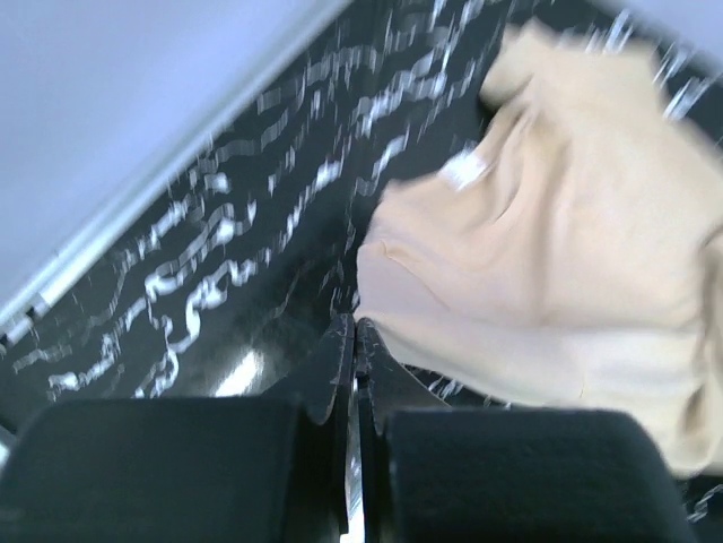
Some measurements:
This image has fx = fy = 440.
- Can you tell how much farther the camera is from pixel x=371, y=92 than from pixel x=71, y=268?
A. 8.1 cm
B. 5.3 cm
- A. 8.1 cm
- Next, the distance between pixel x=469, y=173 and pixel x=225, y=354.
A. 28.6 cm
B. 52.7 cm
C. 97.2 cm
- A. 28.6 cm
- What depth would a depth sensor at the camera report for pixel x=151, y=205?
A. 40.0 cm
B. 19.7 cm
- A. 40.0 cm
